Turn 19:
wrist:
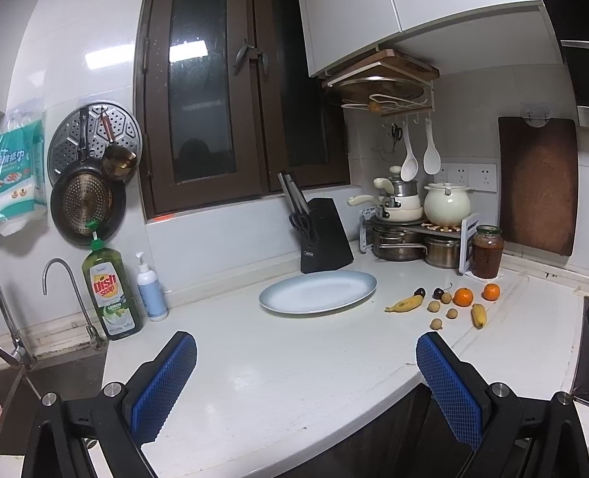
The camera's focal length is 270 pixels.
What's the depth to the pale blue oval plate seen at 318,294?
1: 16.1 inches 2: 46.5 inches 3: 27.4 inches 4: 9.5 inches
3
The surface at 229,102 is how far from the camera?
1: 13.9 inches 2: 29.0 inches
2
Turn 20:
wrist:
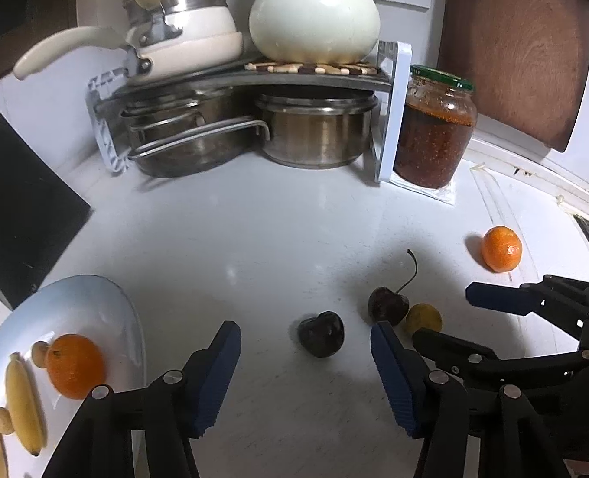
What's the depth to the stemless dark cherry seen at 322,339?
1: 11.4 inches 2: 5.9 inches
2
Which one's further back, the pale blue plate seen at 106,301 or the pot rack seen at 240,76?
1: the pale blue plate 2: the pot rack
2
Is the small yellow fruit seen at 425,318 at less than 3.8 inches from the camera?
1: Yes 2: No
2
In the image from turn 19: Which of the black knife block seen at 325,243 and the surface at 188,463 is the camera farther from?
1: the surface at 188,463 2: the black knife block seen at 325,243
2
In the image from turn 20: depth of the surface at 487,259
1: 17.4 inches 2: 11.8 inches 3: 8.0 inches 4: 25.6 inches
3
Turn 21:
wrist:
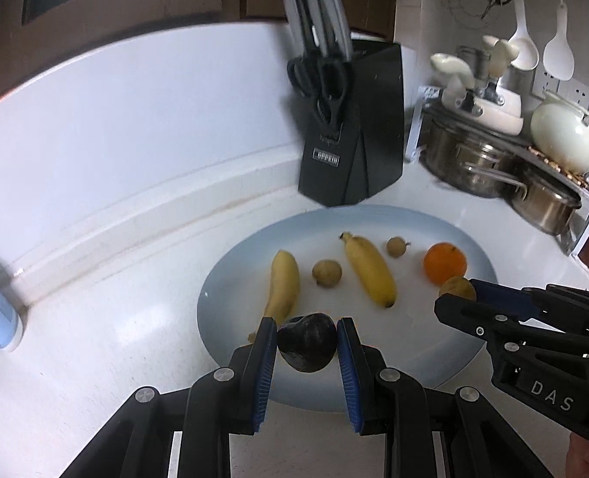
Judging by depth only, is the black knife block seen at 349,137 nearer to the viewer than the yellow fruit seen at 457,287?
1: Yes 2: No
2
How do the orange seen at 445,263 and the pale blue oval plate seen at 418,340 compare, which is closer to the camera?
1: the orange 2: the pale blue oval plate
2
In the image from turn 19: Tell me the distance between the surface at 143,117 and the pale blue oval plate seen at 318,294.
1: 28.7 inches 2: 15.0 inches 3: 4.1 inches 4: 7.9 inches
1
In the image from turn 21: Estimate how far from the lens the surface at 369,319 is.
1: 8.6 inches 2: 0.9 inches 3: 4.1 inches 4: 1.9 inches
1
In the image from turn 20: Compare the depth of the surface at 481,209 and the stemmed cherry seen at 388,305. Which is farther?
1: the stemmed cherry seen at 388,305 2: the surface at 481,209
2
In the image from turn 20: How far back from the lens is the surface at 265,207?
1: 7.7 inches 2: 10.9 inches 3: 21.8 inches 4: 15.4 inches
2
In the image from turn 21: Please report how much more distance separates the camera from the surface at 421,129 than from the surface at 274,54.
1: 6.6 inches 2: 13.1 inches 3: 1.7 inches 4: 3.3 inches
1
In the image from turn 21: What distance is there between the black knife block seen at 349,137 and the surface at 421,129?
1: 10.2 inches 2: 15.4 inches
1
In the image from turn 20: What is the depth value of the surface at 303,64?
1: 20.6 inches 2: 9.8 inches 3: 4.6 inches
2
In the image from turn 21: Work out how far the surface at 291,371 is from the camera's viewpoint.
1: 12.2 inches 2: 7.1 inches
2
